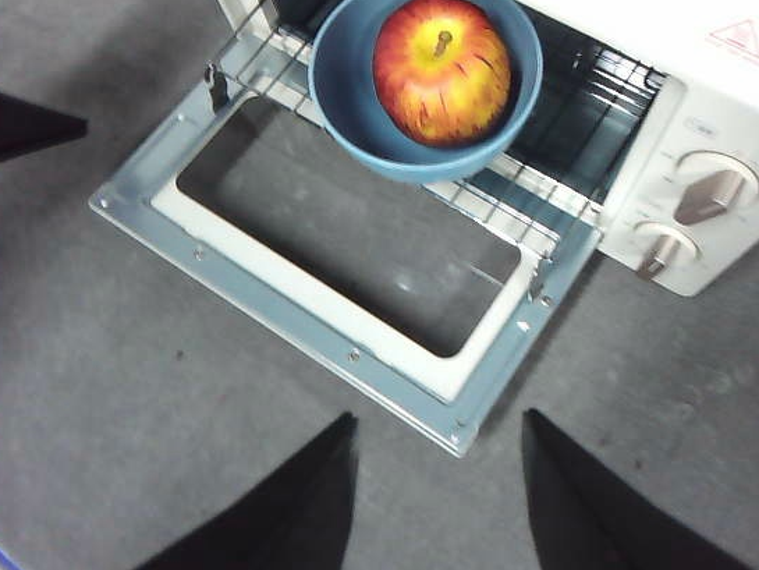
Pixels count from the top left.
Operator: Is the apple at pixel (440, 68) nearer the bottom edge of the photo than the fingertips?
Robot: no
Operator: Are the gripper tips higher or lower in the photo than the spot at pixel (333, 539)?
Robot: higher
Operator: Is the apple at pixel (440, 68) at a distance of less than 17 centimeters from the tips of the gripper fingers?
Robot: no
